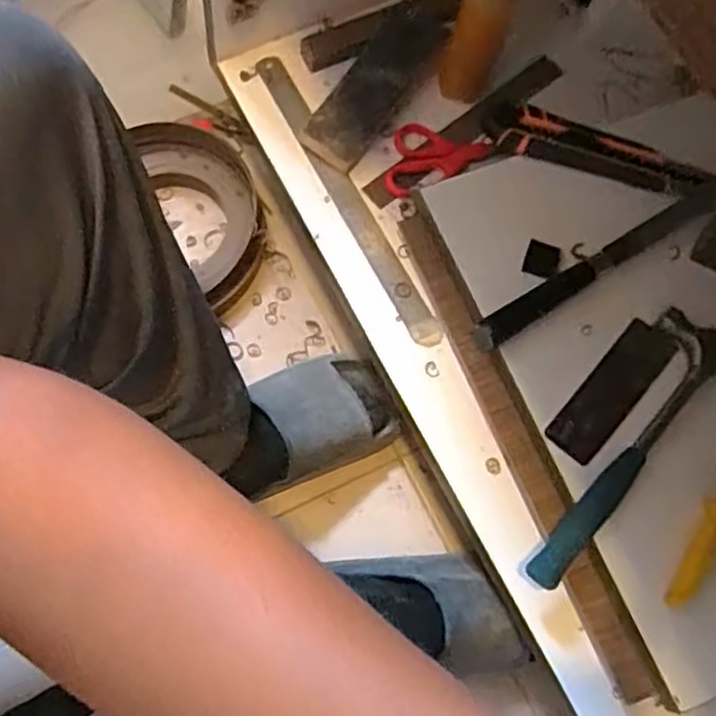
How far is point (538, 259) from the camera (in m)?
0.586
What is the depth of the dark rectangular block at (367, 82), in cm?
65.5
